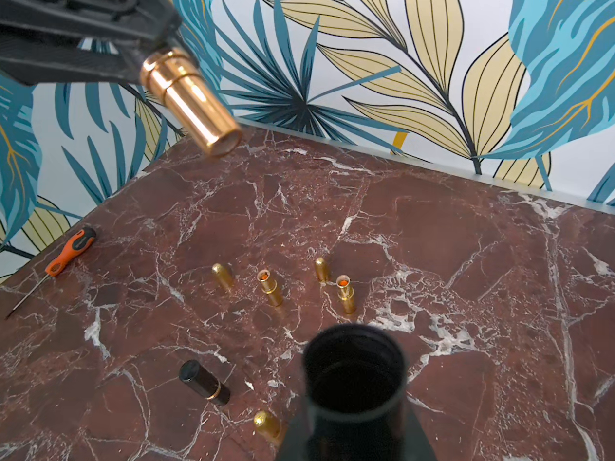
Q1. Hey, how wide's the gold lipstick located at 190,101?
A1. 0.6 inches

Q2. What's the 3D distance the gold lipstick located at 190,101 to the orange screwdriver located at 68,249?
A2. I'd say 22.6 inches.

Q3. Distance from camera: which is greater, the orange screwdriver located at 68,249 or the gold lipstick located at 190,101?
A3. My answer is the orange screwdriver.

